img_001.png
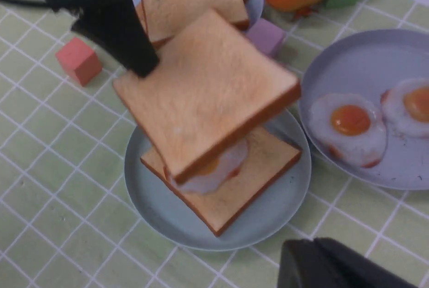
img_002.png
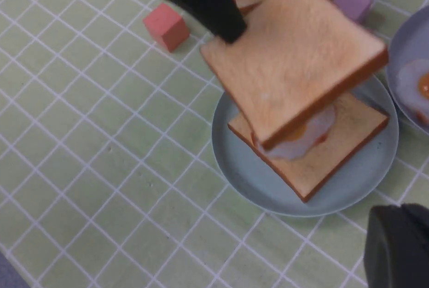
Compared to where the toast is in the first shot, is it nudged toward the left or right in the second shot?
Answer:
right
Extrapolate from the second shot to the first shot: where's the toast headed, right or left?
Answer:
left
